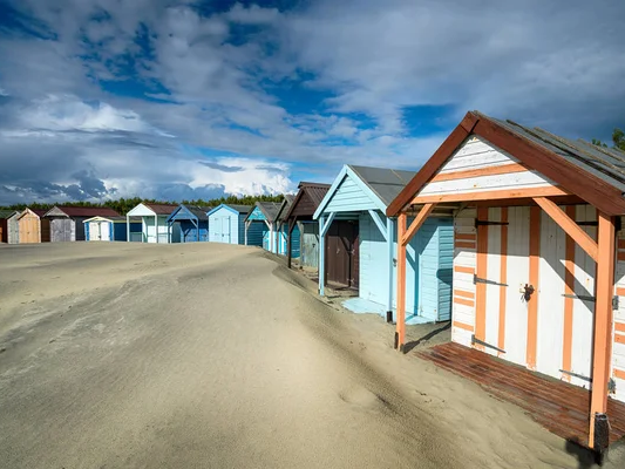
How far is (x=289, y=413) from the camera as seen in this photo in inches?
179

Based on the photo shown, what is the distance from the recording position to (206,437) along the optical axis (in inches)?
159

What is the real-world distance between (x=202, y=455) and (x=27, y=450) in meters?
1.78

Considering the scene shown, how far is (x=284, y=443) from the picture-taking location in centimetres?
395

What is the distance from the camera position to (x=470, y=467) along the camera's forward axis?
12.5 feet

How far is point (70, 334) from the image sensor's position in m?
7.42

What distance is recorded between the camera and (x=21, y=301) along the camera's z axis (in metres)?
10.3

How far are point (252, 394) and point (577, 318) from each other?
15.3 ft

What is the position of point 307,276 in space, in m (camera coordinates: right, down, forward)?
(-0.21, 1.89, 17.24)

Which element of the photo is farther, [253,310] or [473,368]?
[253,310]

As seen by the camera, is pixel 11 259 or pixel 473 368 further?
pixel 11 259

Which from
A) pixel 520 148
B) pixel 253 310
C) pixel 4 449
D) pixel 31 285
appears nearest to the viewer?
pixel 4 449

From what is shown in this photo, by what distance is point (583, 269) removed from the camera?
17.4 feet

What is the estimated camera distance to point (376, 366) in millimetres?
6503

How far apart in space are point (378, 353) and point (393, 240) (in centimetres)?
383

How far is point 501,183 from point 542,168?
659 mm

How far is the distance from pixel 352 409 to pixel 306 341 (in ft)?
7.67

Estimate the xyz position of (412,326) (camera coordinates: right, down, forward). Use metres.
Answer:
(2.37, 2.19, 9.00)

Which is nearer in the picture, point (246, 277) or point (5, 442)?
point (5, 442)

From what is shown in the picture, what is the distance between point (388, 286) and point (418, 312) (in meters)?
1.24

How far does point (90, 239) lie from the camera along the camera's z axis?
1475 inches

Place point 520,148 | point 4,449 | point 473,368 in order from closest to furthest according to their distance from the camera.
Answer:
point 4,449 < point 520,148 < point 473,368

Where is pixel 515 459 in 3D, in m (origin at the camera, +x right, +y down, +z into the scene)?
(2.13, 2.35, 3.95)
